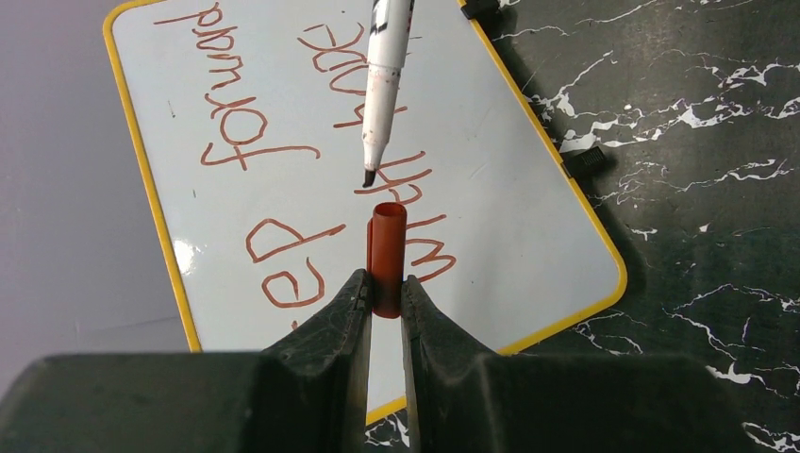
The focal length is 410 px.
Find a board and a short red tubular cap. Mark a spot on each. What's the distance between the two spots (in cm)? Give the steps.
Board: at (528, 217), depth ≈ 28.2 cm
Short red tubular cap: at (387, 255), depth ≈ 13.1 cm
Offset in the image plane ≈ 9.7 cm
Depth offset = 28.2 - 13.1 = 15.1 cm
Straight-line distance = √(offset in the image plane² + depth offset²) = √(9.7² + 15.1²) = 17.9 cm
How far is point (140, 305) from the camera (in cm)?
58.9
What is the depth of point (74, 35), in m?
0.521
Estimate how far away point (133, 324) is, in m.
0.584
